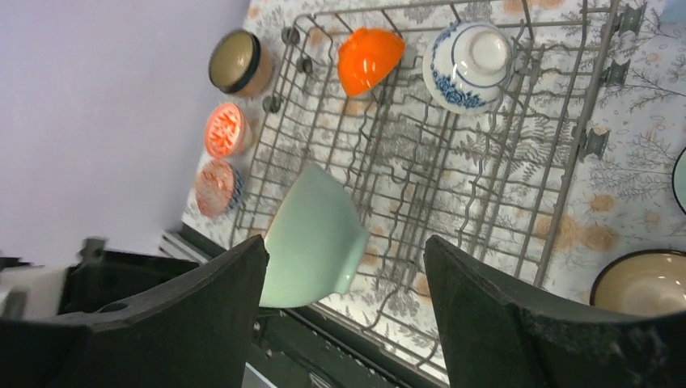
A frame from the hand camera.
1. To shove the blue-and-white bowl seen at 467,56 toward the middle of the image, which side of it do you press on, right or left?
Right.
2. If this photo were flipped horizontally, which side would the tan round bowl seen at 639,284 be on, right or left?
Left.
